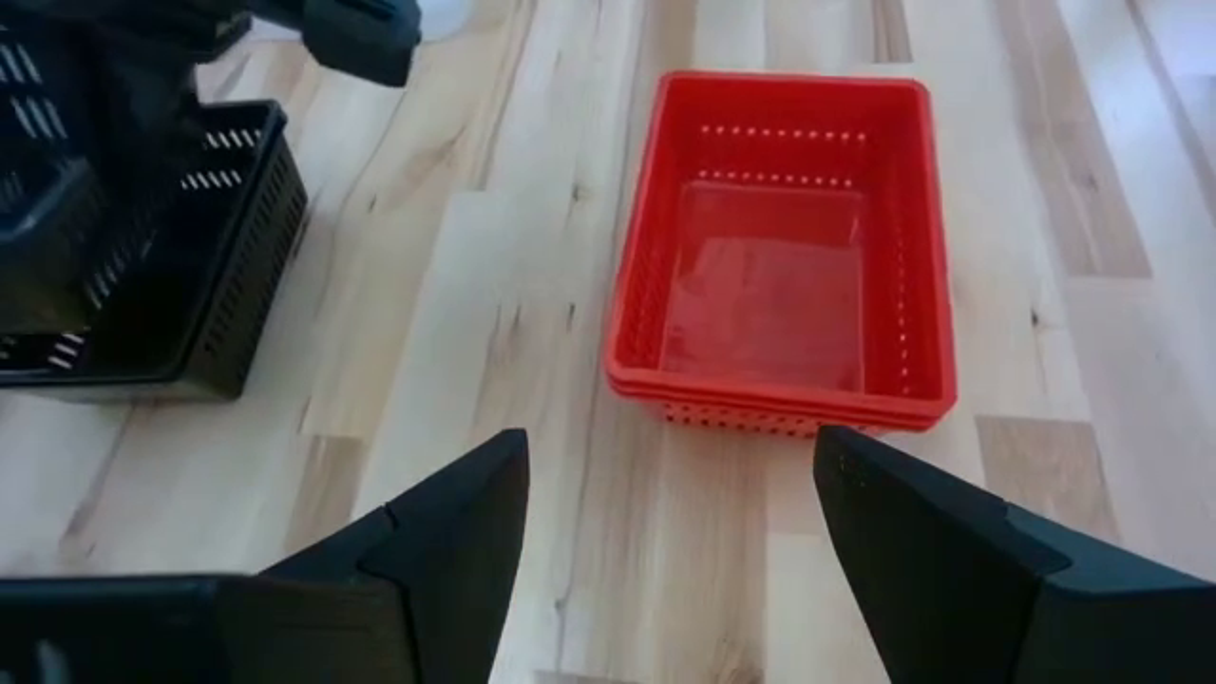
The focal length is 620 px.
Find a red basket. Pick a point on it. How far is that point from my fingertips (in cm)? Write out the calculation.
Where the fingertips would meet: pixel (670, 455), depth: about 11.0 cm
Red basket: pixel (779, 331), depth: about 28.5 cm
Ahead = object depth - fingertip depth = 28.5 - 11.0 = 17.5 cm
Right of the fingertips: about 6.7 cm
Down from the fingertips: about -2.7 cm
Total distance = sqrt(ahead^2 + right^2 + down^2) = sqrt(17.5^2 + 6.7^2 + (-2.7)^2) = 18.9 cm
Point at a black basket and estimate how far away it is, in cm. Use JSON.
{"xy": [200, 322], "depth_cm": 25.6}
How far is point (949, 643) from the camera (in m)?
0.071
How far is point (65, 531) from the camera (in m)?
0.277
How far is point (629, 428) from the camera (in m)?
0.276
